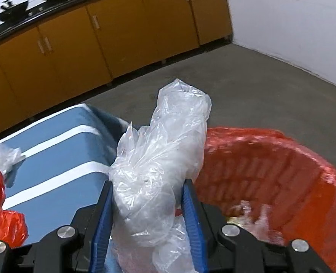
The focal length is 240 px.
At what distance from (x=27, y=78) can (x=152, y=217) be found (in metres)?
1.745

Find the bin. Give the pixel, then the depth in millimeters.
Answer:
[301,185], 292 millimeters

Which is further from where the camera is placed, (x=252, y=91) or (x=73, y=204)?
(x=252, y=91)

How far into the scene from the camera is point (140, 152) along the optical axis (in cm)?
12.7

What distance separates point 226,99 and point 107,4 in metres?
1.043

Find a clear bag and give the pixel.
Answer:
(160, 170)

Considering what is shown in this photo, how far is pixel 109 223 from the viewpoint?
0.097m

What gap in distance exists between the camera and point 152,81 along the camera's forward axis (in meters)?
1.694

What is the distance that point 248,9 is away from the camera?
1572 millimetres

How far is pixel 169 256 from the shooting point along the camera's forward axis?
99 mm

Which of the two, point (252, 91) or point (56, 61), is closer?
point (252, 91)

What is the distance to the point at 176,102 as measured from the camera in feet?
0.506

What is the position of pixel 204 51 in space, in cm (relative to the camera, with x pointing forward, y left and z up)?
(195.7, -33.3, 74.7)

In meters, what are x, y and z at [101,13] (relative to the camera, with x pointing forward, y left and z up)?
(1.441, 0.456, 0.863)

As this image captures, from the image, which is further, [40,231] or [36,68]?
[36,68]

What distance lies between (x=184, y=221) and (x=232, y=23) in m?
2.123

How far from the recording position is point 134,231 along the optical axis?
0.104 m

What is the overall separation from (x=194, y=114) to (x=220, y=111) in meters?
1.138

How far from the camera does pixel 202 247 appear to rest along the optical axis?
0.073 meters
